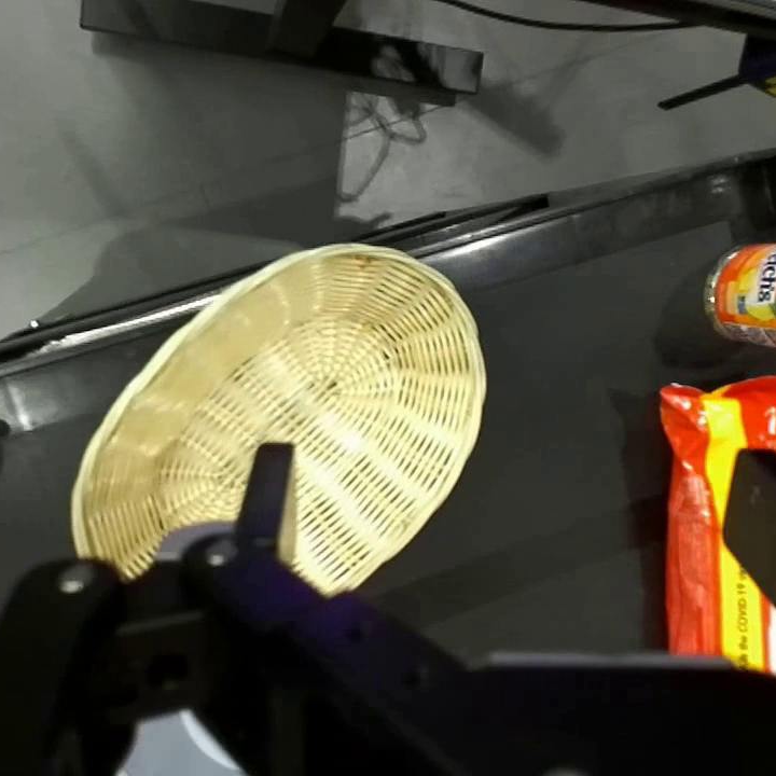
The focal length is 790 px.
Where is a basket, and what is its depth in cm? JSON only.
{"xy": [335, 388], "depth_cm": 45.6}
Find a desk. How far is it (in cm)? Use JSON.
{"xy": [563, 411], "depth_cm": 49.0}
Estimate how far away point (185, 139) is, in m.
1.23
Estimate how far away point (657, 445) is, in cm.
50.5
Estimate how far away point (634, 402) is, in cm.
49.8
